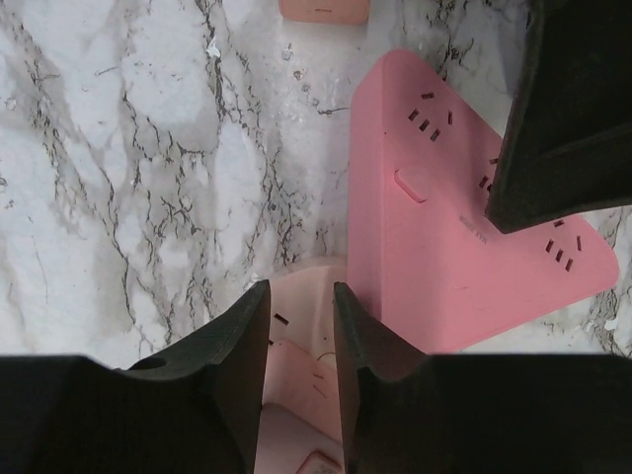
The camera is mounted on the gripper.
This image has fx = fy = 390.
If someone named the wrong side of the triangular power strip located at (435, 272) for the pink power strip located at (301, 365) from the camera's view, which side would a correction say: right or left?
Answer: Left.
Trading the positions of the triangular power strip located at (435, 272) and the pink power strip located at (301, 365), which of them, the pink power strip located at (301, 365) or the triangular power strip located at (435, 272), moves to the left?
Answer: The triangular power strip.
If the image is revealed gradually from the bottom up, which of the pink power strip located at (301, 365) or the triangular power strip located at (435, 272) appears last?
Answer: The triangular power strip.
